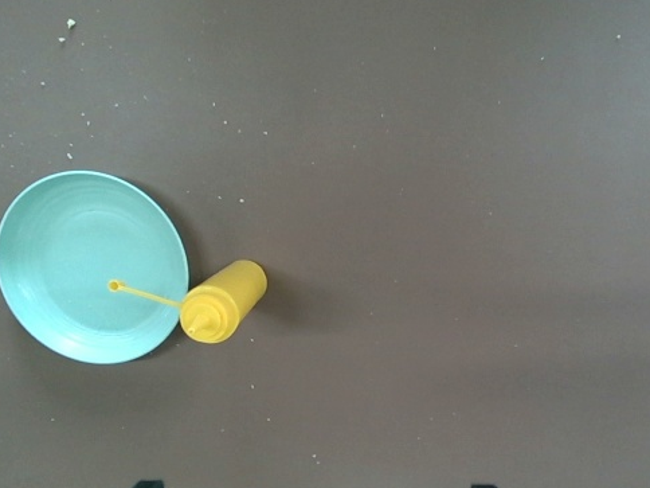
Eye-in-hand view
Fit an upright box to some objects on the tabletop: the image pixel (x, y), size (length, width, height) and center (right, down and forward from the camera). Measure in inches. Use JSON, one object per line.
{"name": "yellow squeeze bottle", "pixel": [212, 311], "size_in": [1.8, 1.7, 6.3], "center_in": [-3.3, 1.8, 18.7]}

